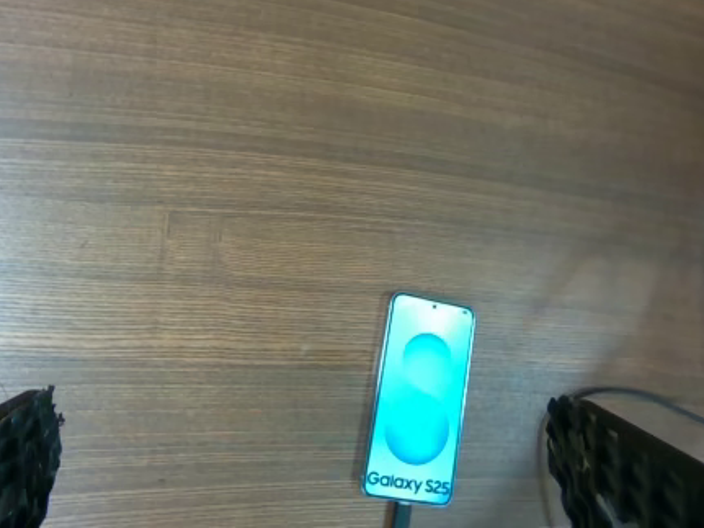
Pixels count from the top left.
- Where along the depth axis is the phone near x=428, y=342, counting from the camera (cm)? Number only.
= 40.0
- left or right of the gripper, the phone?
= right
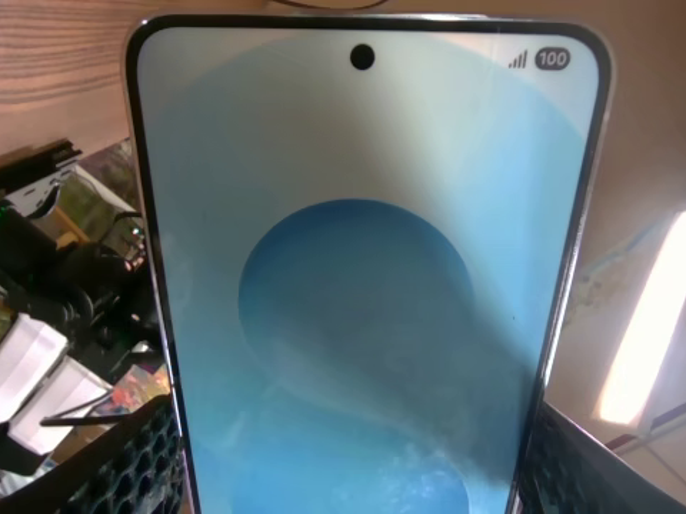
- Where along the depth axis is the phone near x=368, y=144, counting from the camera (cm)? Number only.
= 6.8
